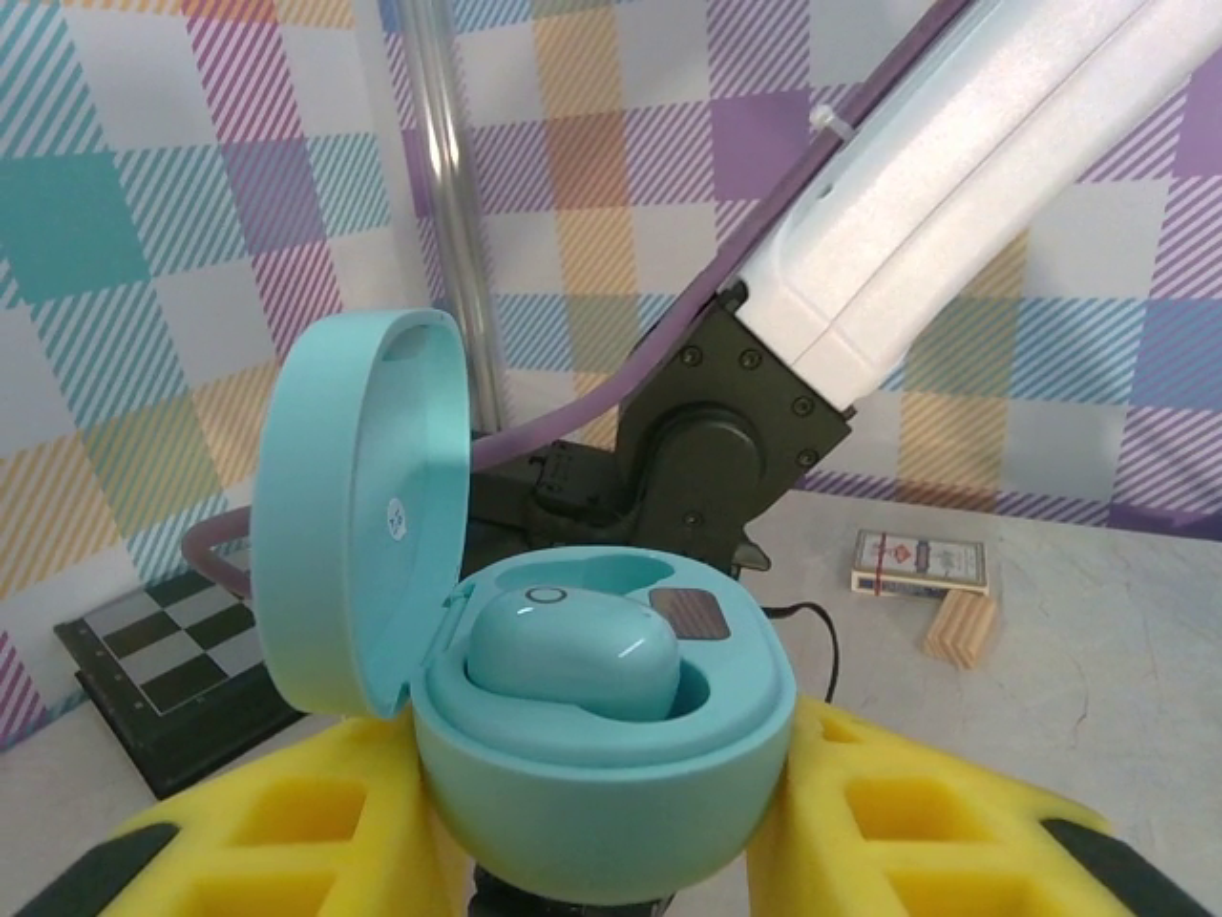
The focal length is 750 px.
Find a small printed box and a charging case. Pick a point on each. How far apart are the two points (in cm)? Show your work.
Small printed box: pixel (892, 564), depth ≈ 53.0 cm
Charging case: pixel (583, 807), depth ≈ 6.0 cm
Gap across the image ≈ 21.4 cm
Depth gap = 53.0 − 6.0 = 47.0 cm
Straight-line distance = √(gap across the image² + depth gap²) = √(21.4² + 47.0²) = 51.6 cm
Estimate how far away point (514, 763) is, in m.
0.061
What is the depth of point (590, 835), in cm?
6.1
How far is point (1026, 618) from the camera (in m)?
0.491
